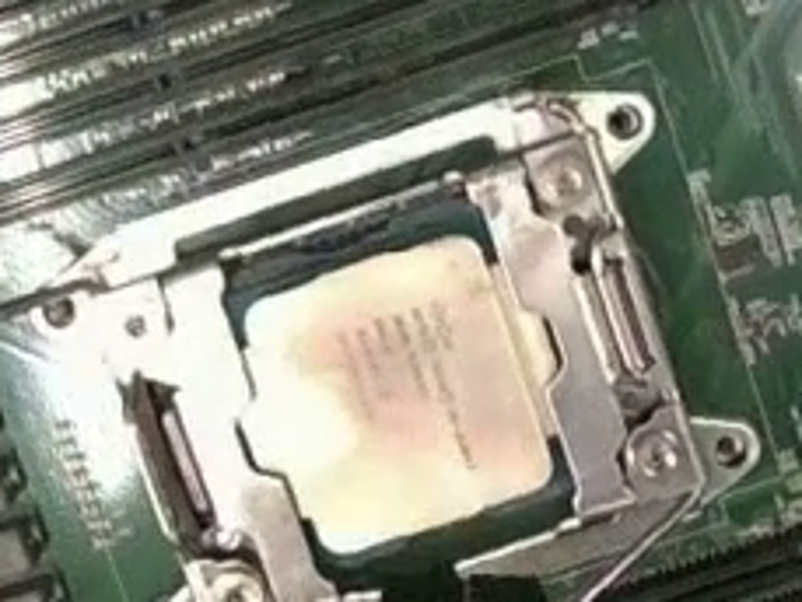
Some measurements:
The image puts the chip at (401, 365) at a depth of 0.216 m.
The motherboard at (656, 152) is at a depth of 0.222 m.
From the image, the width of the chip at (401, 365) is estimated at 0.048 m.
